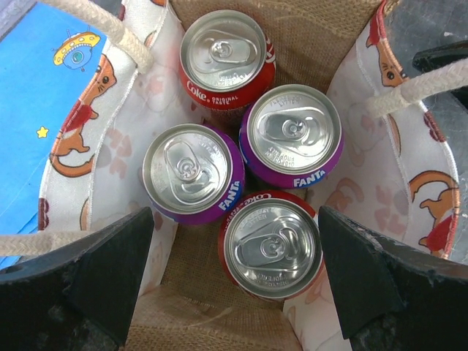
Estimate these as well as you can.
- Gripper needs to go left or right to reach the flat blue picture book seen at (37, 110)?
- Left
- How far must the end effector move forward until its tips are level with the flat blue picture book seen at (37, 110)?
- Approx. 16.5cm
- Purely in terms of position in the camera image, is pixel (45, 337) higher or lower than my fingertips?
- Lower
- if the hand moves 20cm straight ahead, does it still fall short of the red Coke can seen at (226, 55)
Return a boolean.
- False
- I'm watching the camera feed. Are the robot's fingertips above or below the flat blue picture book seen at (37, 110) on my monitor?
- Below
